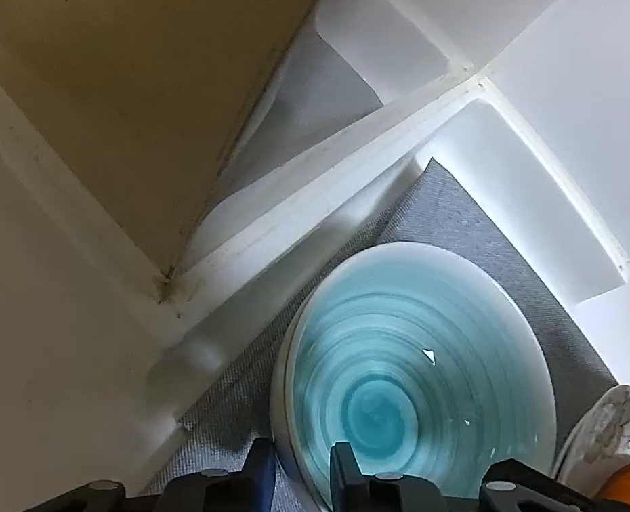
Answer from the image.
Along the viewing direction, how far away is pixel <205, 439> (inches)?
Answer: 7.0 in from the camera.
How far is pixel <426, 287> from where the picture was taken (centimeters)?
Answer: Somewhere near 18.8 cm.
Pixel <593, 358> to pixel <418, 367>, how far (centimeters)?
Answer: That's roughly 17.3 cm.
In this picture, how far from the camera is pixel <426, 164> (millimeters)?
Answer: 281 mm, roughly.
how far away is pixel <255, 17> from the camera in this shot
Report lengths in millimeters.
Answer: The depth is 79 mm.
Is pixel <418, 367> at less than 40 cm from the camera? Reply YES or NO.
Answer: YES
